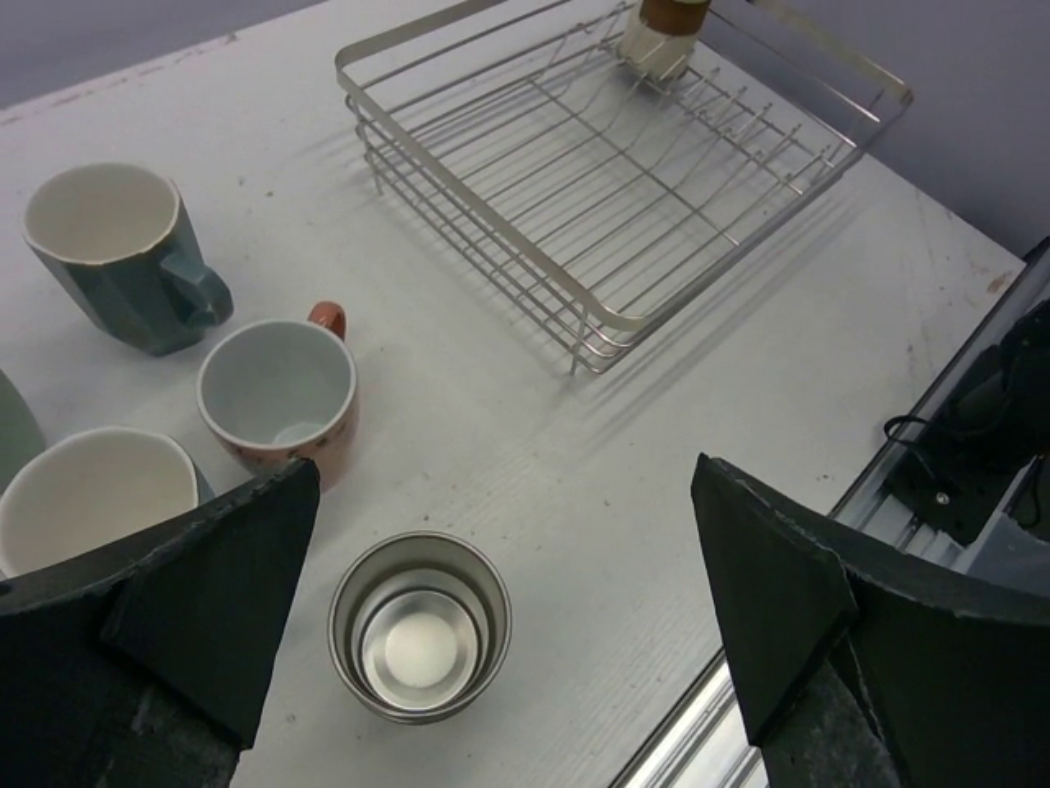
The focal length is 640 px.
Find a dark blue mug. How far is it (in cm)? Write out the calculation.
Pixel: (107, 225)
Endpoints: (74, 298), (186, 213)
Size in pixels = sqrt((186 - 74)^2 + (298 - 213)^2) = 141 px
True size: about 8.3 cm
Distance from the camera = focal length * true size / size in pixels = 640 * 8.3 / 141 = 37.7 cm
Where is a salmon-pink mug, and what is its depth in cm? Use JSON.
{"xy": [279, 381], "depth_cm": 39.0}
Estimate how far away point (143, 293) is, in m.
0.375
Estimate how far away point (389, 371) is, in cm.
46.6
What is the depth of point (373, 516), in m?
0.412
